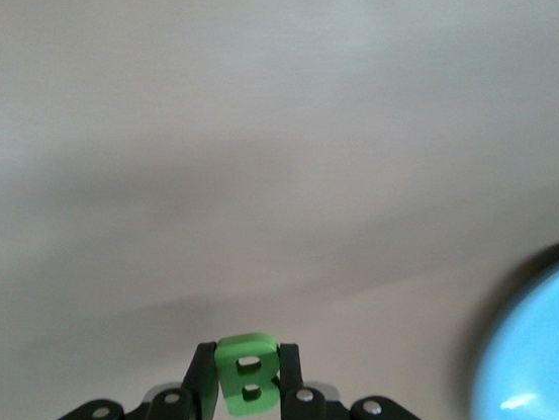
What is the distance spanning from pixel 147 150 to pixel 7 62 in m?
0.076

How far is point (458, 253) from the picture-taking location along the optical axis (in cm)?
24.5

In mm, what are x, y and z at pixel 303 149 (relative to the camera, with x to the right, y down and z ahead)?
(13, -33, 217)

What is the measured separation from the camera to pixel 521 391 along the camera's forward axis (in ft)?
0.899

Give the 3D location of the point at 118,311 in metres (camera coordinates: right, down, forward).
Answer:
(-0.095, 0.060, 0.227)

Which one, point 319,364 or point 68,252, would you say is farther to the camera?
point 319,364

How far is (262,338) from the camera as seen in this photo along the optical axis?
151 mm

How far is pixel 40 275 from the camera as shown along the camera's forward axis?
21.6 centimetres

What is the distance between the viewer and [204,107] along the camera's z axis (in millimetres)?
205

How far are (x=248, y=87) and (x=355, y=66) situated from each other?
0.058 m

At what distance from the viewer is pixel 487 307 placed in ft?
0.844

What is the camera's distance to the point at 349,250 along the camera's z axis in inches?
9.28

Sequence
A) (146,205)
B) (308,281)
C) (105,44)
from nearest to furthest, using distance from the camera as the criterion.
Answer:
(105,44) < (146,205) < (308,281)

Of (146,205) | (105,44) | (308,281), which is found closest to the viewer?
(105,44)

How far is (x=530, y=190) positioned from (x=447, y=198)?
0.054 meters

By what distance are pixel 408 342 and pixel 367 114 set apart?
15.1 centimetres

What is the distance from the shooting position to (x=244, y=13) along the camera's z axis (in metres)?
0.197

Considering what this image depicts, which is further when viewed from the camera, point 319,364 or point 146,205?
point 319,364

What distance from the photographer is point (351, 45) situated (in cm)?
20.7

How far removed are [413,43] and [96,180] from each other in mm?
184

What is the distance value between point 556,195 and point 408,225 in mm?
97

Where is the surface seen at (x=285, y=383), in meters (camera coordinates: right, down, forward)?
(0.002, 0.056, 0.126)
